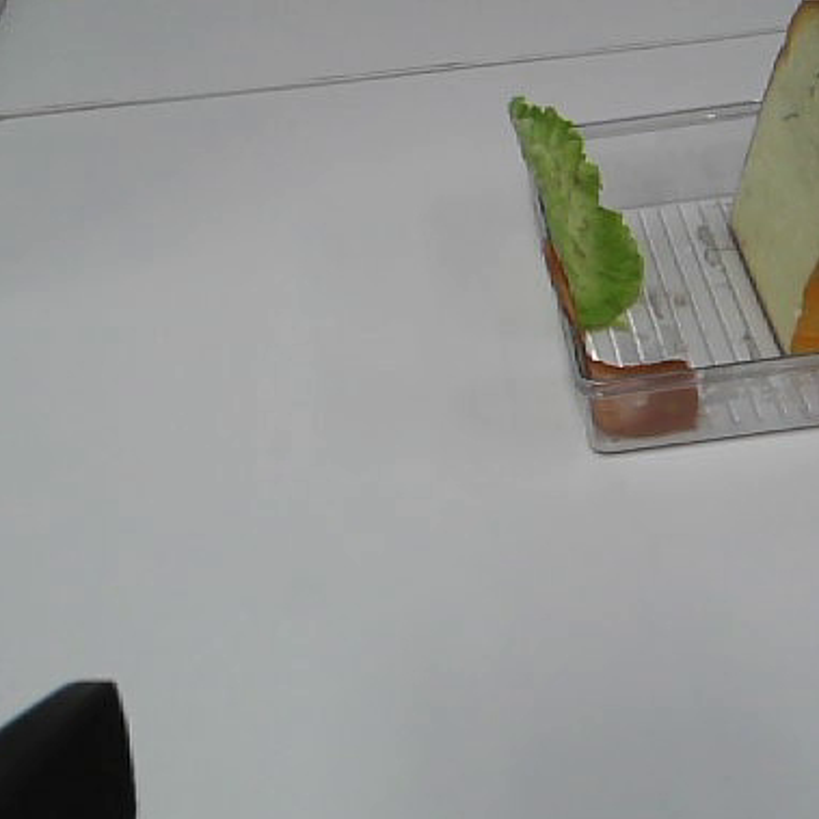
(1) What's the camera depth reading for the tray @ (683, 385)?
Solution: 433 mm.
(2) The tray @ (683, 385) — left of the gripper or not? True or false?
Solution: False.
